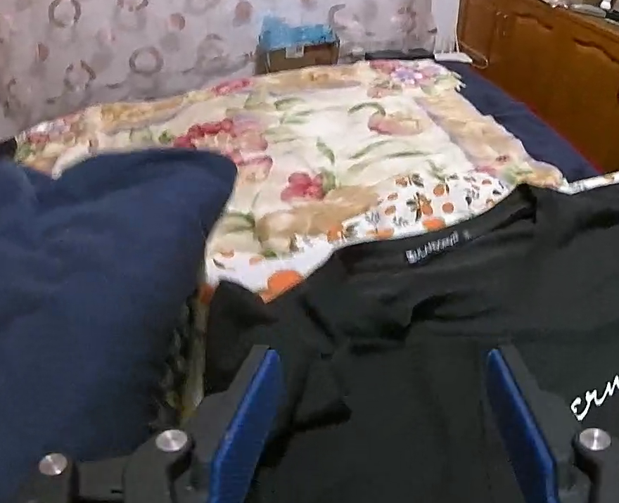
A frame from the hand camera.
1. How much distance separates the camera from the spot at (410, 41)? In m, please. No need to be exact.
roughly 1.96 m
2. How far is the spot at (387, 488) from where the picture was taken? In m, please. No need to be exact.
roughly 0.20 m
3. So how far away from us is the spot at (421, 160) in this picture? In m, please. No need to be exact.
roughly 0.91 m
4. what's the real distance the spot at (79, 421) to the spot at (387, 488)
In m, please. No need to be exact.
roughly 0.15 m
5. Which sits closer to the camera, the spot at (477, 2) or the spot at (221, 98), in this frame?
the spot at (221, 98)
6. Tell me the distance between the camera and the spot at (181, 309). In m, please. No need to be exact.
roughly 0.19 m
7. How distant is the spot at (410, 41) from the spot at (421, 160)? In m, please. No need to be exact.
roughly 1.38 m
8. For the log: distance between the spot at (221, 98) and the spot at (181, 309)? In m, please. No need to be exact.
roughly 1.12 m
